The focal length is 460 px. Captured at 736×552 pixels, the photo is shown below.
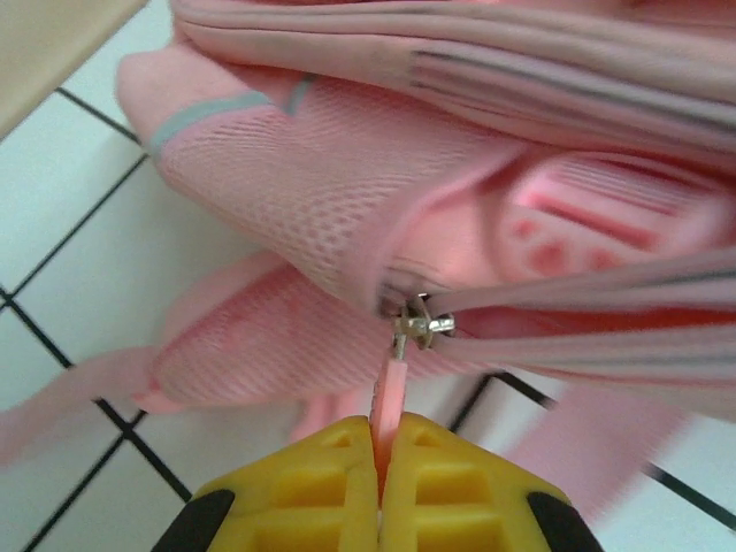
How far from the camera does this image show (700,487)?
0.13 metres

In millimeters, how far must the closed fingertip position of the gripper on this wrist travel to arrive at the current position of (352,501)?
33

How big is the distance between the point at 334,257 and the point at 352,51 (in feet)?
0.18

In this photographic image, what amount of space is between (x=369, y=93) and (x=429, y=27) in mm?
28

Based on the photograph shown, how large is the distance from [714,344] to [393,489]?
0.05 meters

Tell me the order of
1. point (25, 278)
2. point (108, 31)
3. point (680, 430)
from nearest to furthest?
point (680, 430)
point (25, 278)
point (108, 31)

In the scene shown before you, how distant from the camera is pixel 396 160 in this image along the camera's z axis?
4.02 inches

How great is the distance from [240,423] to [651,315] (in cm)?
14.0

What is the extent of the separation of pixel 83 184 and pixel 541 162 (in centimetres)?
23.6

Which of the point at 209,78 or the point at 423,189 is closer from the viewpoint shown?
the point at 423,189

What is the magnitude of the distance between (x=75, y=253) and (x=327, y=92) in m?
0.16

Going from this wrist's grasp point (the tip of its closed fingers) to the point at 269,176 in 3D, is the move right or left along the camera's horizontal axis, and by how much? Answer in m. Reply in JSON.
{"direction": "left", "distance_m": 0.025}

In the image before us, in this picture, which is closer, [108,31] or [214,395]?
[214,395]

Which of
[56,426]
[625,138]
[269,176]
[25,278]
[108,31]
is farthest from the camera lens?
[108,31]

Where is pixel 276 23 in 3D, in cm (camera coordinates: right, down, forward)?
(-2.6, -7.4, 13.1)

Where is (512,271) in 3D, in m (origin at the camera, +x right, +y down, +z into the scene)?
(0.027, -0.001, 0.083)

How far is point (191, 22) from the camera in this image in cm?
16.2

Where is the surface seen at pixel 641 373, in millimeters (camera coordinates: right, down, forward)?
(42, 14, 69)

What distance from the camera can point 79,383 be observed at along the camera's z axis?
186 millimetres

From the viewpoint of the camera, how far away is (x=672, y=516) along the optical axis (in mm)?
128

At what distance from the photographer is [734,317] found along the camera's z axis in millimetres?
64

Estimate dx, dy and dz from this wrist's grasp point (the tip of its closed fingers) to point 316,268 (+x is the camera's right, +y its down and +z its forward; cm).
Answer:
(-1.2, -3.6, 0.5)

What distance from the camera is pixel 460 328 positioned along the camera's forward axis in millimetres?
90

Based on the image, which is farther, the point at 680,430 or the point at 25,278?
the point at 25,278

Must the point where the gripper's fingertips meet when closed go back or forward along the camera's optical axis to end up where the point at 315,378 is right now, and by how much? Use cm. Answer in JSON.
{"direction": "forward", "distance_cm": 5.3}

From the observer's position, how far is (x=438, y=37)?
98 mm

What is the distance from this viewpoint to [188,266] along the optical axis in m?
0.20
